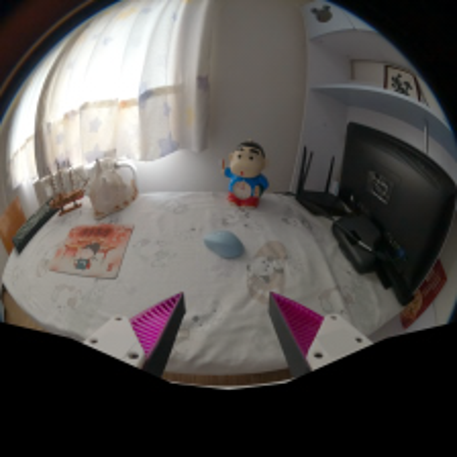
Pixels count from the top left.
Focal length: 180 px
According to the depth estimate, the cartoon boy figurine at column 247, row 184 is 552 mm from the camera.
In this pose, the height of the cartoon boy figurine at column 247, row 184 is 202 mm.
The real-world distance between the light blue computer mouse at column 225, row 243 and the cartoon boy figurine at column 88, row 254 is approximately 368 mm.
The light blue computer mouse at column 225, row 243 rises 38 mm from the table.
